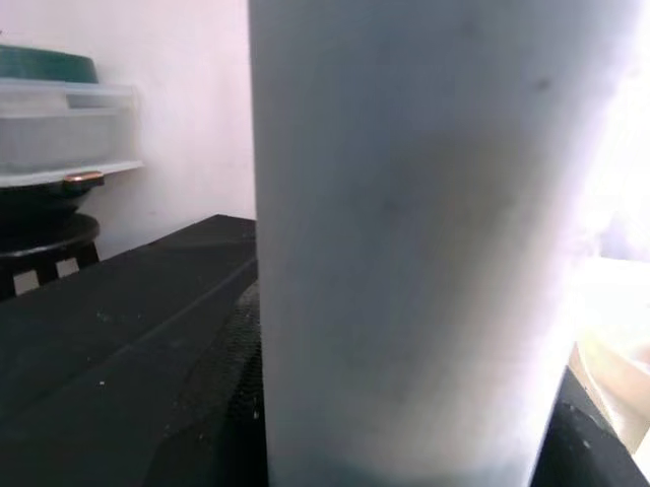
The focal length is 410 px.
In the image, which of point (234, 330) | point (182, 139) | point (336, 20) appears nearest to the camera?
point (336, 20)

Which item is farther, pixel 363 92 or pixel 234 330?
pixel 234 330

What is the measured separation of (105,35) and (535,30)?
95.7 cm

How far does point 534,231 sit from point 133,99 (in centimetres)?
90.6

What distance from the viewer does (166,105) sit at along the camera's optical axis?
31.99 inches

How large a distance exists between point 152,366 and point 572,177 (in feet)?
1.370

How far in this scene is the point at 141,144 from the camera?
0.836 meters

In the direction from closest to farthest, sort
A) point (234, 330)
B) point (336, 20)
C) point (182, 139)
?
point (336, 20)
point (234, 330)
point (182, 139)

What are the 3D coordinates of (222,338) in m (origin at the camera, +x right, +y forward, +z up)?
(-0.018, 0.070, -0.017)

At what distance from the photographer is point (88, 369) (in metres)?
0.382

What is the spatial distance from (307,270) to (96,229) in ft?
2.709

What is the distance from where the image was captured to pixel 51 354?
0.400 m

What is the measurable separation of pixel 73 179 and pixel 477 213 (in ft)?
2.778

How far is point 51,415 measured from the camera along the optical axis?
1.072 feet

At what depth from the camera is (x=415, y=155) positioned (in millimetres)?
47

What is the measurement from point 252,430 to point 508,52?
0.061m

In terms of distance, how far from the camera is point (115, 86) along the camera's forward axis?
0.782 m

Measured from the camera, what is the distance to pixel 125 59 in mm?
803

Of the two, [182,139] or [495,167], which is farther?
[182,139]

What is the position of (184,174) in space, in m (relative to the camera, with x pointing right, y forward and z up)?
(-0.294, 0.844, 0.132)

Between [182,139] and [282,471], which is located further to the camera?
[182,139]

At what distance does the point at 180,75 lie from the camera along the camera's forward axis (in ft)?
2.616

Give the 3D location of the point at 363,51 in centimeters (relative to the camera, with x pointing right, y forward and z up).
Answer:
(0.4, 4.5, 2.1)
